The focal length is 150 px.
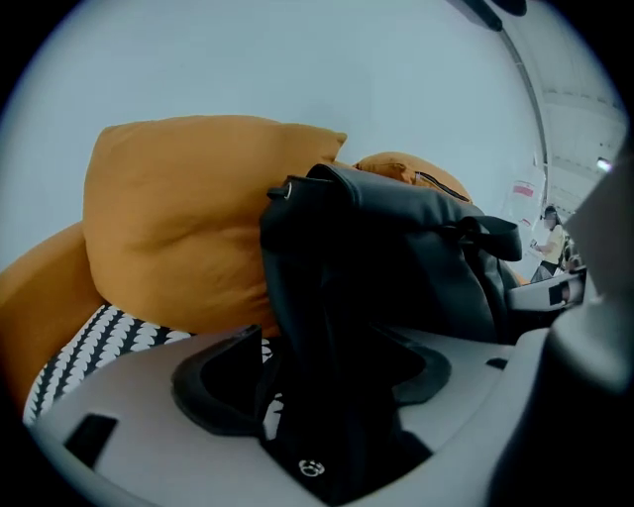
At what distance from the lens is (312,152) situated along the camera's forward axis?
0.176 m

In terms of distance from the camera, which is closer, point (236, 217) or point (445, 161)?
point (236, 217)

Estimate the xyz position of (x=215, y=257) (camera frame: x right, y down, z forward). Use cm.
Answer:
(-11.8, 0.5, 15.4)

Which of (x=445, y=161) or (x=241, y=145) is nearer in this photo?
(x=241, y=145)

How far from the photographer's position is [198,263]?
0.147 metres

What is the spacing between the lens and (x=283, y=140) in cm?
15.5

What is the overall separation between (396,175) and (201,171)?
30.0cm

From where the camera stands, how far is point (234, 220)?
6.19 inches

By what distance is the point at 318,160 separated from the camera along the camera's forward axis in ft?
0.599

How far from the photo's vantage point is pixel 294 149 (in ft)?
0.535

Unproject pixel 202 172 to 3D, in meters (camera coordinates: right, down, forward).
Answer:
(-0.126, -0.088, 0.128)

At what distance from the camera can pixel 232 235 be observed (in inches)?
6.39

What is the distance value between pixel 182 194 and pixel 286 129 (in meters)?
0.146

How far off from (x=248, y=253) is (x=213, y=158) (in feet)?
0.380

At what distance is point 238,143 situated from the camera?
0.135 meters

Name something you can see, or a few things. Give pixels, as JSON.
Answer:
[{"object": "backpack", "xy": [396, 266]}]
